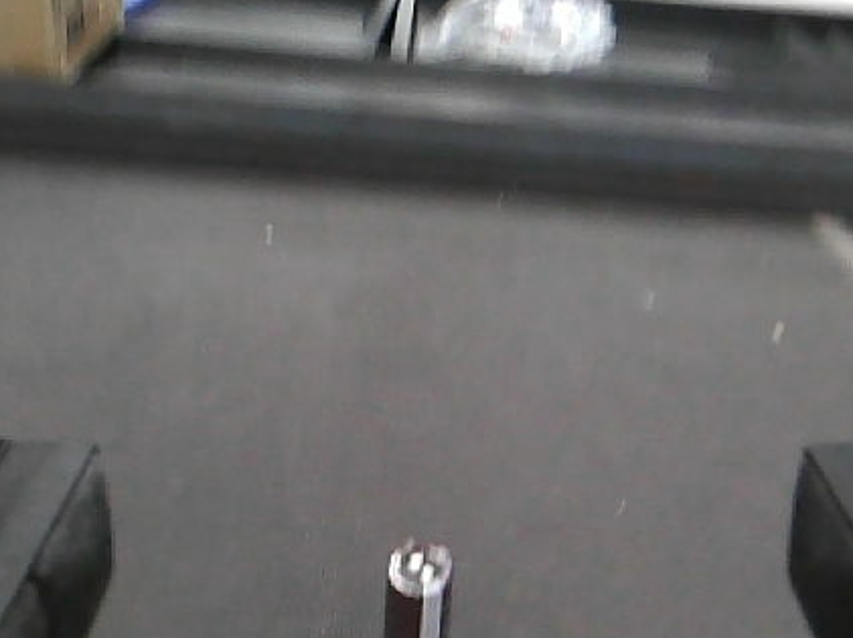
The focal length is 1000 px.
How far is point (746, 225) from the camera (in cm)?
90.2
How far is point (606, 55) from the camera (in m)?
1.683
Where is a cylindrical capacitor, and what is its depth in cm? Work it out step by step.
Position in the image: (418, 600)
Endpoints: (388, 598), (448, 602)
Size in the image = √((448 − 388)² + (602 − 598)²) = 60 px
Physical size ≈ 2.7 cm
Distance from the camera = focal length × physical size ÷ size in the image = 1000 × 2.7 ÷ 60 = 45.0 cm
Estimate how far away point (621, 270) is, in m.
0.806
